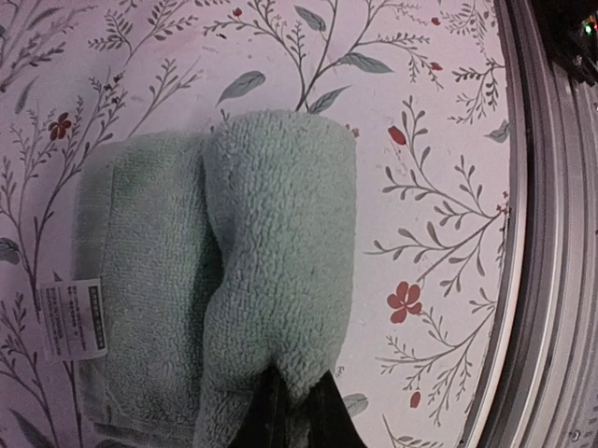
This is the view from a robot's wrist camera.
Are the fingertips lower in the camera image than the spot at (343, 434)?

no

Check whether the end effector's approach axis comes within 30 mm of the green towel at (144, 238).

no

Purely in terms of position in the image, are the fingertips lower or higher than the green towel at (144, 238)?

lower

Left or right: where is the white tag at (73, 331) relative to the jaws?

left

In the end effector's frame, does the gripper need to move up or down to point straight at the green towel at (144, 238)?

up

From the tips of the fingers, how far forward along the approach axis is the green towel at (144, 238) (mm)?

34 mm

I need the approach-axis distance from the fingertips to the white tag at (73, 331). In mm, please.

12 mm

